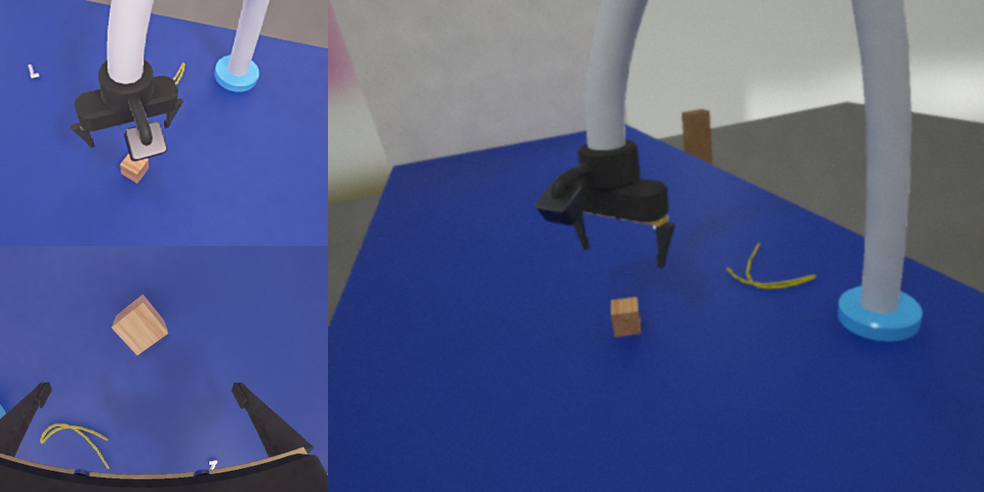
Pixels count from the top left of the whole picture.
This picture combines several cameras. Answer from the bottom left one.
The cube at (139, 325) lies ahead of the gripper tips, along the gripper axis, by 6.3 cm.
